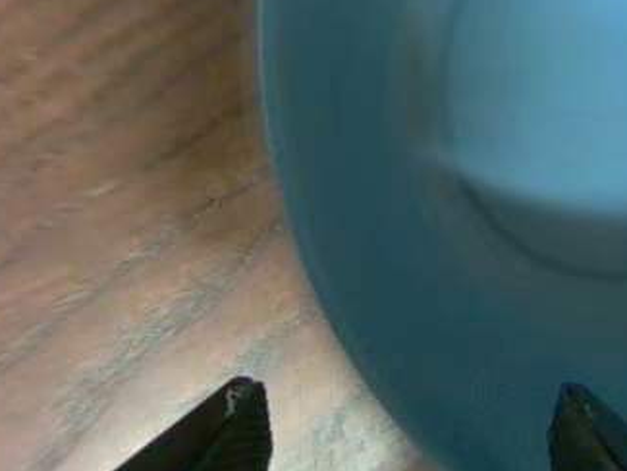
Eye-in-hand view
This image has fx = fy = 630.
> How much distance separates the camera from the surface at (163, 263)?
About 14.3 cm.
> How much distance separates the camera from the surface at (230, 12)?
About 13.6 cm.
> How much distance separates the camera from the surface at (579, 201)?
About 14.3 cm.
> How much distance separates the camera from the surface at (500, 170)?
About 14.1 cm.
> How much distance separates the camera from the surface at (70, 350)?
About 14.6 cm.
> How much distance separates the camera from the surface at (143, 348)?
About 14.6 cm.
